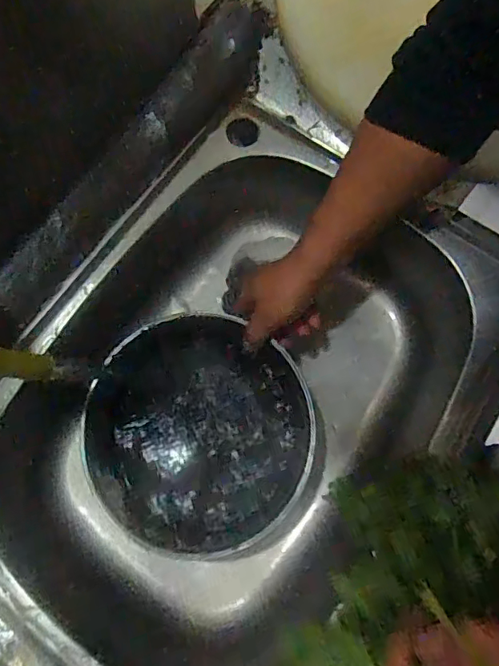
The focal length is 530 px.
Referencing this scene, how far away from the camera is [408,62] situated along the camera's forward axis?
14.99 inches

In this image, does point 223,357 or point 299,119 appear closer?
point 299,119

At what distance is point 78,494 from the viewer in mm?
690

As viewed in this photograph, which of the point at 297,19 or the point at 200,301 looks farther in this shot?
the point at 200,301

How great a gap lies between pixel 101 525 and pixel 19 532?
0.10 metres

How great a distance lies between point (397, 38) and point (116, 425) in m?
0.56

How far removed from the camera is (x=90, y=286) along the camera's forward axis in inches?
22.44

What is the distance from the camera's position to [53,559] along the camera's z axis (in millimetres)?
689

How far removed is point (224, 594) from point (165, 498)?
0.12m

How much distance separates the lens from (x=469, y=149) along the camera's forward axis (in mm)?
410

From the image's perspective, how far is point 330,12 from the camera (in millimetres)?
539

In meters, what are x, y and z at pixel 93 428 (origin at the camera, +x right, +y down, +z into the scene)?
(-0.191, 0.111, 0.664)

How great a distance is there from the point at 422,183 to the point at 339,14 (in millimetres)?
253

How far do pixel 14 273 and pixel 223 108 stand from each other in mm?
308

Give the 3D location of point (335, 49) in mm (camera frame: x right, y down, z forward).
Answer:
(98, -321, 554)

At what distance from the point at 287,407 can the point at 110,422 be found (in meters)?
0.22

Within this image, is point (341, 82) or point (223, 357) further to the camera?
point (223, 357)

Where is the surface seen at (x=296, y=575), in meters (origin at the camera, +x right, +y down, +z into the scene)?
(0.053, 0.272, 0.668)

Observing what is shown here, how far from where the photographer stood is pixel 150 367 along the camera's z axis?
68.7cm

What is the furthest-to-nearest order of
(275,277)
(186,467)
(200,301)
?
(200,301) → (186,467) → (275,277)

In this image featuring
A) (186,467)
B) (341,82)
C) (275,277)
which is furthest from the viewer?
(186,467)

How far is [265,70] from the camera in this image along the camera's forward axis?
1.906 feet

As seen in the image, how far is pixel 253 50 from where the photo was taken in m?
0.57
